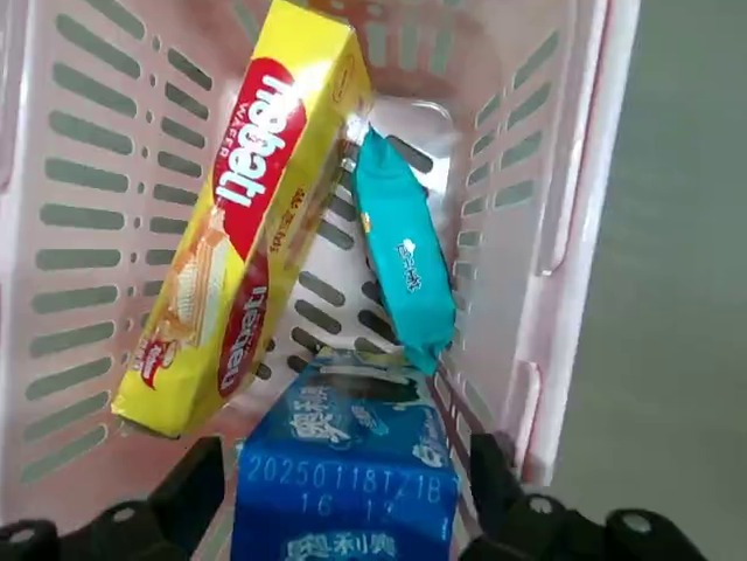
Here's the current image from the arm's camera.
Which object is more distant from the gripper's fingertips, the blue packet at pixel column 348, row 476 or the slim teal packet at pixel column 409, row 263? The slim teal packet.
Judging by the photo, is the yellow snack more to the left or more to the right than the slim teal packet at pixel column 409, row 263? Left.
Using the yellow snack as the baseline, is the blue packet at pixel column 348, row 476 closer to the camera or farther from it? Closer.
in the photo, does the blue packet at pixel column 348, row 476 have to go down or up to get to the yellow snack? Up.
